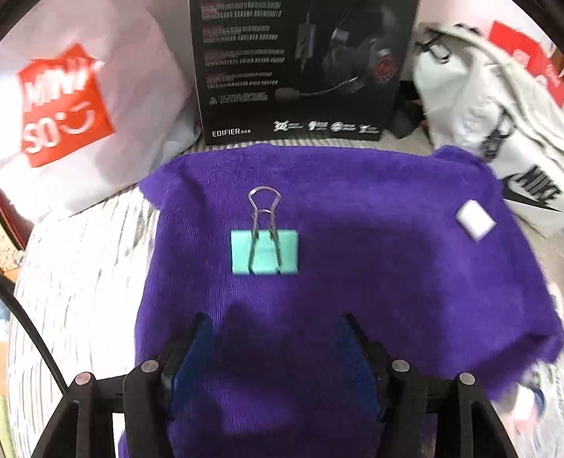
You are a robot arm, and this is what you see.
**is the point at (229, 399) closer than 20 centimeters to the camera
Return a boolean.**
true

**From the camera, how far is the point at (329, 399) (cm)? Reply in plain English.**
Along the camera's viewing axis, the point at (329, 399) is 10.6 centimeters out.

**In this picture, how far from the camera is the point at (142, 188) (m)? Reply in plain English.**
From the viewpoint of this photo, the point at (142, 188) is 0.170 meters away.

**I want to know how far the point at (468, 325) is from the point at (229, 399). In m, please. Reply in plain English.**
The segment joining the point at (468, 325) and the point at (229, 399) has a length of 0.171 meters.

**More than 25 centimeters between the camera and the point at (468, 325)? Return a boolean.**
false

